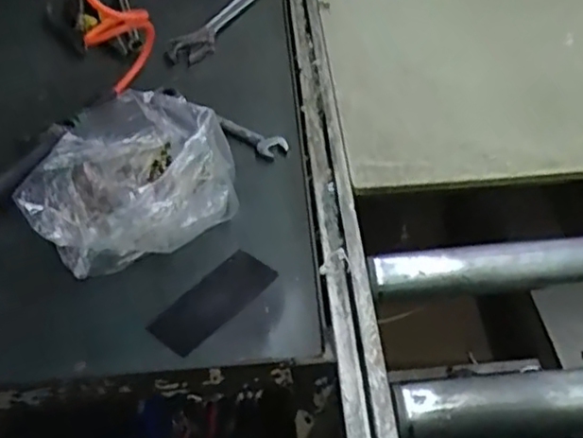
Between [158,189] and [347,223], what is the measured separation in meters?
0.193

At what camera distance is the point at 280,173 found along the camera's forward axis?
725mm

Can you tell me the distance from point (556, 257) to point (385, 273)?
164mm

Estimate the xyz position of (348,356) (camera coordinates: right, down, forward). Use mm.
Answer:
(48, 116, 569)

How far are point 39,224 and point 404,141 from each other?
38.5cm

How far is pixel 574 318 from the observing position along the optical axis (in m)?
0.817

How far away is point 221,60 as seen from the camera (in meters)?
0.907

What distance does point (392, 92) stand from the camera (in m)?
0.804

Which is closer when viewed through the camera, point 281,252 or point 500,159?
point 281,252

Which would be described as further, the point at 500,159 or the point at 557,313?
the point at 557,313

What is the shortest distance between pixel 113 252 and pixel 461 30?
1.729ft

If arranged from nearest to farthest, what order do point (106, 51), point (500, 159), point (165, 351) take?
point (165, 351) → point (500, 159) → point (106, 51)

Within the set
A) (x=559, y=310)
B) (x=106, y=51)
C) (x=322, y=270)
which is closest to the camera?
(x=322, y=270)

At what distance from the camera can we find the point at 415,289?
66.8 cm

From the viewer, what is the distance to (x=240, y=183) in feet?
2.316

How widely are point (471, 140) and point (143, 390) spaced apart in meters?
0.430

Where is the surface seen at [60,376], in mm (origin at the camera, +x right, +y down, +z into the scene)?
(-192, 131, 554)

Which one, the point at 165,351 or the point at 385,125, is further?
the point at 385,125

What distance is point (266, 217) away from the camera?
2.232ft

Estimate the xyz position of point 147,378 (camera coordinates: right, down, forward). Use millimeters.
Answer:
(-119, 132, 551)

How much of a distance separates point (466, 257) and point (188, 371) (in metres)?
0.287

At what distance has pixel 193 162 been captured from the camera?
0.597 m

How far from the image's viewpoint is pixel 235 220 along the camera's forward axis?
0.673 metres
